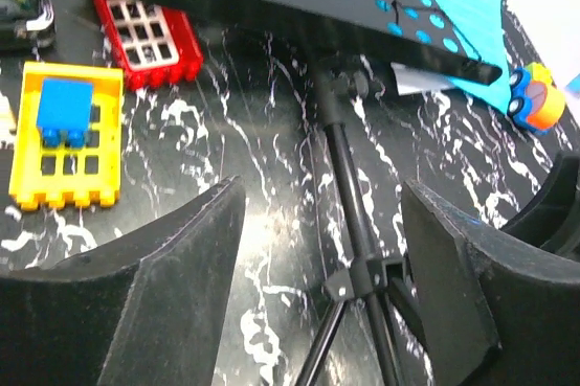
(1) Looking at this picture, how long is the blue block @ (66,100), in centimetres?
Solution: The longest visible dimension of the blue block @ (66,100) is 4.8 centimeters.
